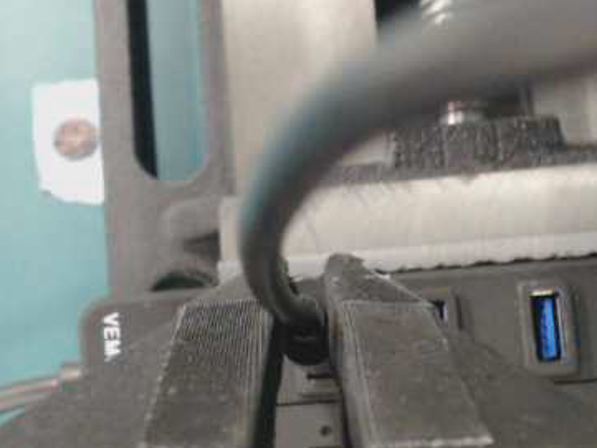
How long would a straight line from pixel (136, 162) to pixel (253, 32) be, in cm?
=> About 4.1 centimetres
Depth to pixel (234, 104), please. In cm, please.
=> About 23.1 centimetres
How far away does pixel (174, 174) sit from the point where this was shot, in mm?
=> About 258 millimetres
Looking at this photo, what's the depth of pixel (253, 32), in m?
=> About 0.234 metres
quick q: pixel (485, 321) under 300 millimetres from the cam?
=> Yes
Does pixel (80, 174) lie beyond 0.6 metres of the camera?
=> No
